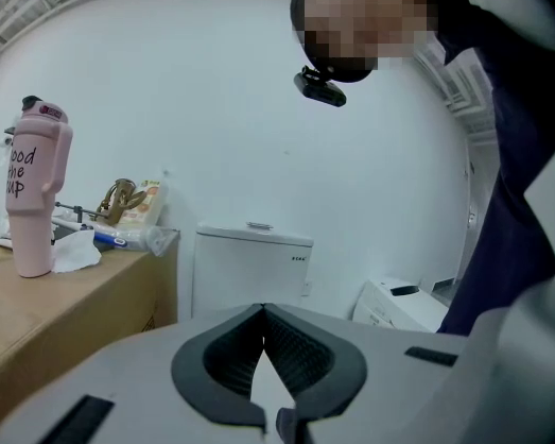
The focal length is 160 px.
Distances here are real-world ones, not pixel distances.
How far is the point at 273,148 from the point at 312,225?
0.382 metres

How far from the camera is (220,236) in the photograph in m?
0.411

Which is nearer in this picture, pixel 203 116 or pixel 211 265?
pixel 211 265

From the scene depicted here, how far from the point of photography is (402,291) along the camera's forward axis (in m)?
0.691

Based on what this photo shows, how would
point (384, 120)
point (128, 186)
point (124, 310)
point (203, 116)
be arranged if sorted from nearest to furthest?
point (124, 310)
point (128, 186)
point (203, 116)
point (384, 120)

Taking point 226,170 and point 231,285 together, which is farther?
point 226,170

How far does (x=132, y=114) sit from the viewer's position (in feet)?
1.501

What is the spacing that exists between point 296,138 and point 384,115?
0.689 metres

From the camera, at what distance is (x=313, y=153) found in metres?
0.704

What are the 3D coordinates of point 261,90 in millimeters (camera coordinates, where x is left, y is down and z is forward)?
(61, -595, 613)

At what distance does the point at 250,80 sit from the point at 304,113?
0.289m

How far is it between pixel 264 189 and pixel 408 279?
1.242 meters

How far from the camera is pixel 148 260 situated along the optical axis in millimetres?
300

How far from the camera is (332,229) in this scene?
2.497 ft

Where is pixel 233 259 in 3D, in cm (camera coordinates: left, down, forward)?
(12.1, 10.6, 42.8)

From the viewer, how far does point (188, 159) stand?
0.556m

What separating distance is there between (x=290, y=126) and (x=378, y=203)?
62.3 cm

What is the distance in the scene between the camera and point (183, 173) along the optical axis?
1.822 feet

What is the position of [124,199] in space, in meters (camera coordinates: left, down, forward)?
(0.428, -0.070, 0.338)

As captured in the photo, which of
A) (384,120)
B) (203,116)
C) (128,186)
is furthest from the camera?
(384,120)

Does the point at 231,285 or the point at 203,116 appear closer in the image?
the point at 231,285

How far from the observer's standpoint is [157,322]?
1.153 ft

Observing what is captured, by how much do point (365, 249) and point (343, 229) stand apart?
0.202 metres
